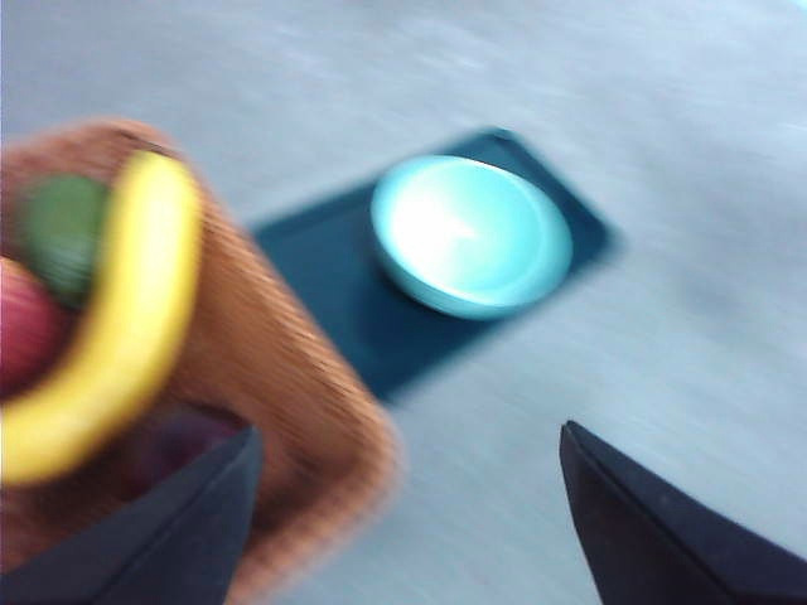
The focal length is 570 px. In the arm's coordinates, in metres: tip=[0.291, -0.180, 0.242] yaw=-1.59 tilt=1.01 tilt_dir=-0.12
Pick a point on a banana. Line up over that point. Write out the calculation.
Banana: at (120, 316)
Where the gripper would land: below the image
Offset right in the image ≈ -0.130 m
Offset up in the image ≈ 0.123 m
Image right, in the arm's axes = (cos(yaw), sin(yaw)) = (cos(-1.59), sin(-1.59)) = (-0.019, -1.000)
Image up, in the arm's axes = (-sin(yaw), cos(yaw)) = (1.000, -0.019)
Move = offset right * image right + offset up * image up = -0.130 * (-0.019, -1.000) + 0.123 * (1.000, -0.019) = (0.125, 0.128) m
Target = tip + move = (0.291, -0.180) + (0.125, 0.128) = (0.416, -0.052) m
Distance to move = sqrt(0.125^2 + 0.128^2) = 0.179 m
Lined up before the move (within 0.02 m)? 0.179 >= 0.02, so no
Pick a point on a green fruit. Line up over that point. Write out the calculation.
Green fruit: at (63, 232)
Where the gripper would land: below the image
Offset right in the image ≈ -0.169 m
Offset up in the image ≈ 0.168 m
Image right, in the arm's axes = (cos(yaw), sin(yaw)) = (cos(-1.59), sin(-1.59)) = (-0.019, -1.000)
Image up, in the arm's axes = (-sin(yaw), cos(yaw)) = (1.000, -0.019)
Move = offset right * image right + offset up * image up = -0.169 * (-0.019, -1.000) + 0.168 * (1.000, -0.019) = (0.171, 0.166) m
Target = tip + move = (0.291, -0.180) + (0.171, 0.166) = (0.462, -0.014) m
Distance to move = sqrt(0.171^2 + 0.166^2) = 0.238 m
Lined up before the move (within 0.02 m)? 0.238 >= 0.02, so no
